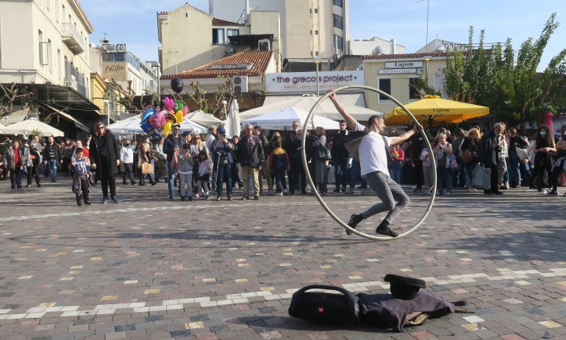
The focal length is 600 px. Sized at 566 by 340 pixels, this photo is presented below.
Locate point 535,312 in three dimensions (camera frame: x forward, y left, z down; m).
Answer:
(4.87, -2.09, 1.18)

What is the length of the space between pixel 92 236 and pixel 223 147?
6.79m

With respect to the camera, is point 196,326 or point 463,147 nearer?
point 196,326

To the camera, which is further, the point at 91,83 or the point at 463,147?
the point at 91,83

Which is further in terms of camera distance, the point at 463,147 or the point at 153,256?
the point at 463,147

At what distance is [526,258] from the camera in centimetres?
713

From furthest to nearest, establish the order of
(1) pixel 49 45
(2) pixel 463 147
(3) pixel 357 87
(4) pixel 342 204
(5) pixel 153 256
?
(1) pixel 49 45 > (2) pixel 463 147 > (4) pixel 342 204 > (3) pixel 357 87 > (5) pixel 153 256

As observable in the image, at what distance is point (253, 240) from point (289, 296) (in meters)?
3.32

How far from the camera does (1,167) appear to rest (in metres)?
25.2

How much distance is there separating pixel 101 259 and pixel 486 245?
16.7ft

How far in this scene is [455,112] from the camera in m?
17.6

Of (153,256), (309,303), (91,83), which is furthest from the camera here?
(91,83)

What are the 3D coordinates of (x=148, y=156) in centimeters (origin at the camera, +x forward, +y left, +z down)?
(2273, 506, -50)

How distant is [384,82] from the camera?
144 feet

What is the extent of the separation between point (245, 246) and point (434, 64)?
124ft

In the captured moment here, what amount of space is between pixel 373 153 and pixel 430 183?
977 centimetres

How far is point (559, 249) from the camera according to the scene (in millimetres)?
7684

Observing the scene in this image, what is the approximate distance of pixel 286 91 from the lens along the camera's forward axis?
4234 cm

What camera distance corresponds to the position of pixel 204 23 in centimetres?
5924

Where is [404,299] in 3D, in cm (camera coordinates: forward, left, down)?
(469, -96, 103)

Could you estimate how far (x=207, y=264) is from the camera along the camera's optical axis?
7265 millimetres

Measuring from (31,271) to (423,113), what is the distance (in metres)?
12.7

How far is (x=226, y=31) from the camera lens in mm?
61004
